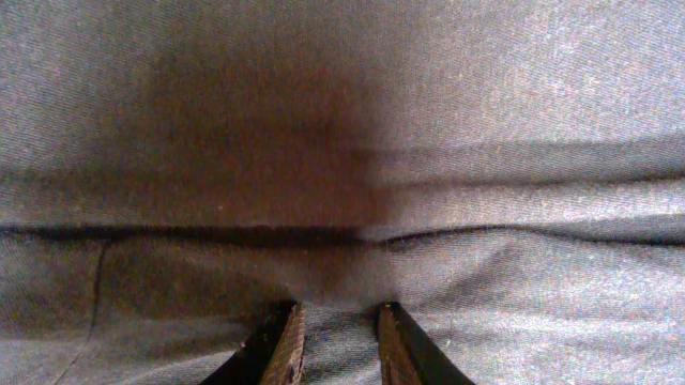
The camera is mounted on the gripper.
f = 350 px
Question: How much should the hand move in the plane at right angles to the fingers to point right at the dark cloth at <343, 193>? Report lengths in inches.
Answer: 0.0 inches to the right, then 1.4 inches up

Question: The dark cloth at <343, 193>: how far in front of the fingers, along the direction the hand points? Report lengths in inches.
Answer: Approximately 0.2 inches

